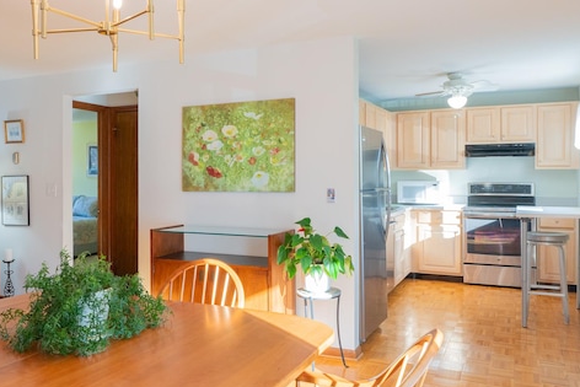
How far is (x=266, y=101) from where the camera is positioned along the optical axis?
149 inches

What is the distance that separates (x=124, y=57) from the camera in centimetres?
406

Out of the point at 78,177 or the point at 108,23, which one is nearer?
the point at 108,23

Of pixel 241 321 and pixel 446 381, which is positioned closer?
pixel 241 321

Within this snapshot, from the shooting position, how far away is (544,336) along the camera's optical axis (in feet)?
13.4

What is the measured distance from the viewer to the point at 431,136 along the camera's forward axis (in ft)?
20.7

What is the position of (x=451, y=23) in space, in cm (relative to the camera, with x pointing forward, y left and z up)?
(337, -103, 109)

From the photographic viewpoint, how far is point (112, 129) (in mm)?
5919

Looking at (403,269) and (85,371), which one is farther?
(403,269)

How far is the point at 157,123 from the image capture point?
13.8ft

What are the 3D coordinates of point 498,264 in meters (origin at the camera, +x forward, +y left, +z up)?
(5.81, -2.26, -0.77)

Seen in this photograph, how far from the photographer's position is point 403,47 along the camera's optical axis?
3.92 m

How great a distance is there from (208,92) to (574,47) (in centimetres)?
280

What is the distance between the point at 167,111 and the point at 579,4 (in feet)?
9.51

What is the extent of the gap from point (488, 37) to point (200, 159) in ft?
7.47

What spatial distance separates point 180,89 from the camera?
162 inches

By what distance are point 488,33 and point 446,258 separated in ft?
10.3

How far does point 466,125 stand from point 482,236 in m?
1.30

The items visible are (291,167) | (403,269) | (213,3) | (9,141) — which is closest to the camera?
(213,3)

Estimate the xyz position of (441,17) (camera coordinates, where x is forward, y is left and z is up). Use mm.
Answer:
(3234, -932, 1085)

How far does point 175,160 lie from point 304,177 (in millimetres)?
1131

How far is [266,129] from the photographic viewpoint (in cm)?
380

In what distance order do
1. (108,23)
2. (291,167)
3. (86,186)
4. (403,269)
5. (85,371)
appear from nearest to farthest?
1. (85,371)
2. (108,23)
3. (291,167)
4. (403,269)
5. (86,186)
